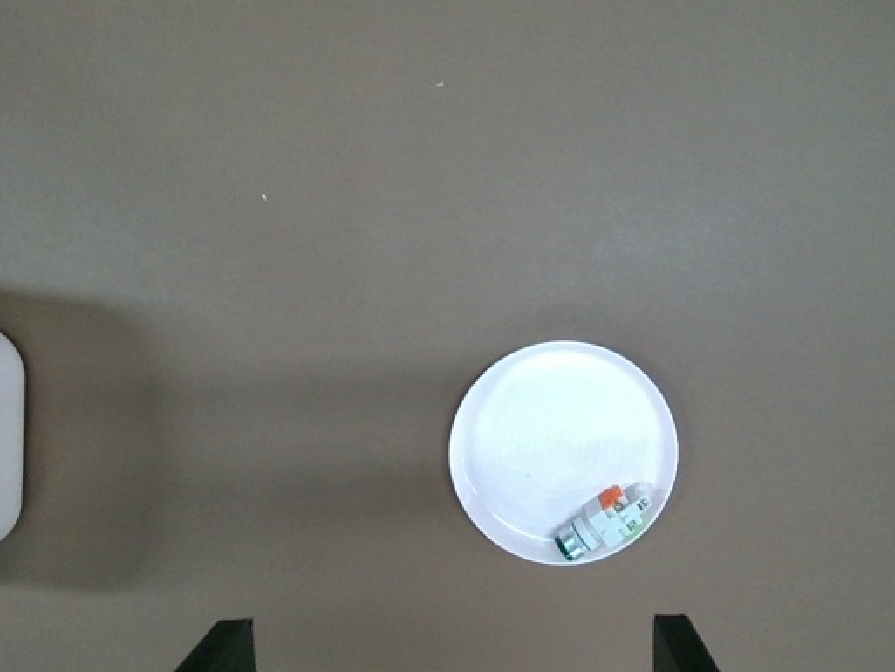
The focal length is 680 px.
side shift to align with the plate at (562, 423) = right: 6.6 cm
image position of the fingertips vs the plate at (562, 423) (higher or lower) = lower
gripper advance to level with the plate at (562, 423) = 39.0 cm
